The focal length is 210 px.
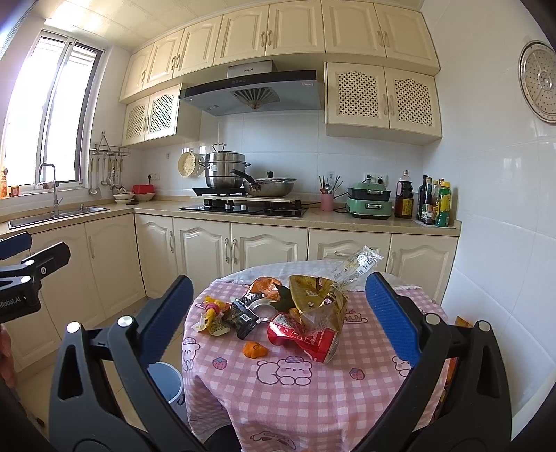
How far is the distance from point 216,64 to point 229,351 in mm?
1577

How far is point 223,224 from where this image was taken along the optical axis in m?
1.14

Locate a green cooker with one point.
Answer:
[370,205]

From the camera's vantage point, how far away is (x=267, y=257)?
1110 mm

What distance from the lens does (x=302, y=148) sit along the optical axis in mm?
1558

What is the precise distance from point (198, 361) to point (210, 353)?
26 mm

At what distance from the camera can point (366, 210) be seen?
108.0 centimetres

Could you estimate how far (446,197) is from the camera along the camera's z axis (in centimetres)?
88.0

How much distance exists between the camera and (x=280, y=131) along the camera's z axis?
1582 mm

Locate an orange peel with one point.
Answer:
[255, 349]

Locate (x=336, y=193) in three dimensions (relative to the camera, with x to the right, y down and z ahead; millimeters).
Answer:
(410, -152, 1501)

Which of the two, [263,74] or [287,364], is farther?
[263,74]

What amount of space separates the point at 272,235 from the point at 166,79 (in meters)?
1.48

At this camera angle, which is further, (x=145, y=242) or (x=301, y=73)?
(x=145, y=242)

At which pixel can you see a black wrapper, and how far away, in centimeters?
(243, 316), 34.5 centimeters

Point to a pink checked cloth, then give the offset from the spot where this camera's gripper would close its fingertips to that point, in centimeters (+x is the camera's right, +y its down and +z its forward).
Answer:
[299, 392], offset (2.5, 20.1, 8.2)

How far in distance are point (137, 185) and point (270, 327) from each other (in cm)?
205.8

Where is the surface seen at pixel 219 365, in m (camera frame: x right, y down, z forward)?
(-0.090, 0.227, 0.253)

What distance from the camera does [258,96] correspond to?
129.6 centimetres

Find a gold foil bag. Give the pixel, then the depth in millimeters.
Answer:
(317,300), 343 millimeters

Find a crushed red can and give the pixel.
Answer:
[305, 339]

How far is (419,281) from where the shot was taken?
93.0cm

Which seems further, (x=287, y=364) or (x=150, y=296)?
(x=150, y=296)
